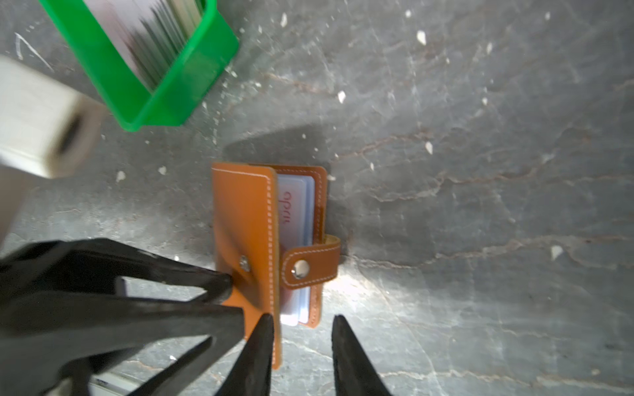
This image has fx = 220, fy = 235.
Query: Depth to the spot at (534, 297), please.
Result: Around 11.8 cm.
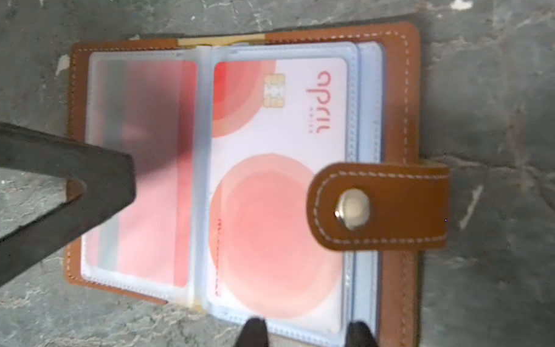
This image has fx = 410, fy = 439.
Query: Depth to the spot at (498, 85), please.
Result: Around 11.8 cm.
